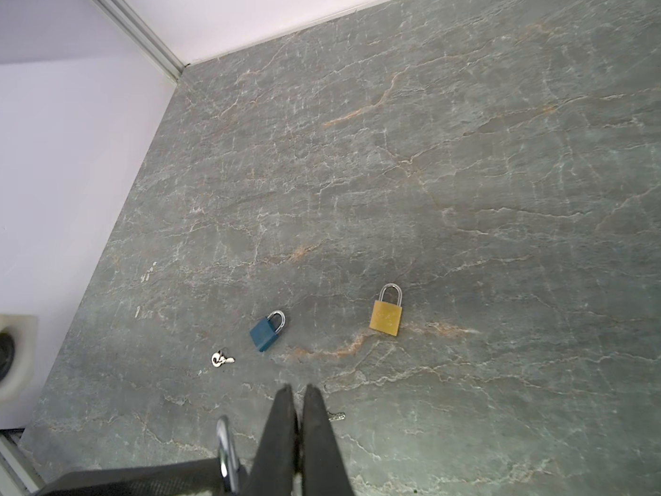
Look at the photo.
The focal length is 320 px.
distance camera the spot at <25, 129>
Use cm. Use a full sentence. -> The image puts the spot at <25, 129> at a depth of 46.2 cm.
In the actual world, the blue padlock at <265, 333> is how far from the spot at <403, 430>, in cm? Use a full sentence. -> The segment joining the blue padlock at <265, 333> and the spot at <403, 430> has a length of 15.2 cm.
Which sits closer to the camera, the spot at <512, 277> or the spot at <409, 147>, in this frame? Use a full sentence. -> In this photo, of the spot at <512, 277> and the spot at <409, 147>, the one closer to the camera is the spot at <512, 277>.
